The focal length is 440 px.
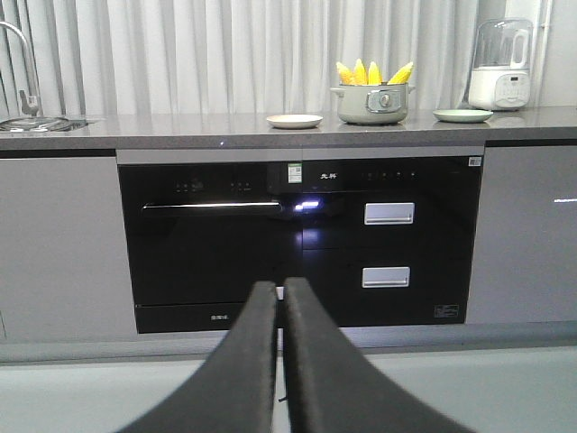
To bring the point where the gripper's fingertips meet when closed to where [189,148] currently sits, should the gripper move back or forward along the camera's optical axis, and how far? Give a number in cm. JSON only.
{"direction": "forward", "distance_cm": 127.1}

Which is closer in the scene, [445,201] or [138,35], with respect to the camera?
[445,201]

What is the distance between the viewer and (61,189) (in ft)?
4.572

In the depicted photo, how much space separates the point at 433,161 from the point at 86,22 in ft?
4.881

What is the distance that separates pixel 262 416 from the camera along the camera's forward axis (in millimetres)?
62

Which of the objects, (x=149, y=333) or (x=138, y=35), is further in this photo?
(x=138, y=35)

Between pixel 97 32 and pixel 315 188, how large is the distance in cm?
120.3

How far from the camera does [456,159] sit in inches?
56.38

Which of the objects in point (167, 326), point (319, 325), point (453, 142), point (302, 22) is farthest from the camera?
point (302, 22)

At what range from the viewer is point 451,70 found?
1.946 meters

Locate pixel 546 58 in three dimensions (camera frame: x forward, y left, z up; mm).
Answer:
(1936, -1160, 599)

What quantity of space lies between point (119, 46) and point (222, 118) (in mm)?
566

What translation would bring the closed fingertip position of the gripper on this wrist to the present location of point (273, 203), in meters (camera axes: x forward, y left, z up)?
(1.316, 0.014, 0.009)

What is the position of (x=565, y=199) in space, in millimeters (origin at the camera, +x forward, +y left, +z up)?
(1478, -947, -9)

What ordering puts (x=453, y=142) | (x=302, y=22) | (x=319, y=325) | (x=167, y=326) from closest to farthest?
(x=319, y=325) → (x=453, y=142) → (x=167, y=326) → (x=302, y=22)

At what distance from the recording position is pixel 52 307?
1.517 meters

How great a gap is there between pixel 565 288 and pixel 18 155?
1.866 m

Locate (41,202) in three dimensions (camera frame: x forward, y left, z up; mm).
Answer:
(1402, 739, -17)

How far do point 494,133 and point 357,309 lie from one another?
74.2 centimetres

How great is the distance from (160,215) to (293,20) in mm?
1007

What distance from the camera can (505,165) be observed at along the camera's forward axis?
4.721 ft

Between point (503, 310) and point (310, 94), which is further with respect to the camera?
point (310, 94)

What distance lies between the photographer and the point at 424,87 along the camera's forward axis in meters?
1.979

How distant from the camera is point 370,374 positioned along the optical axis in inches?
2.93

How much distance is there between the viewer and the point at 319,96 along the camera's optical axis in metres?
1.966

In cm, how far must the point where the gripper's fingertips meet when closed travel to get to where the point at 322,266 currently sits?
143.2

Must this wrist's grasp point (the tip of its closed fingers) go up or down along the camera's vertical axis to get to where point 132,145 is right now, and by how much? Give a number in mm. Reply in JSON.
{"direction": "up", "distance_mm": 188}
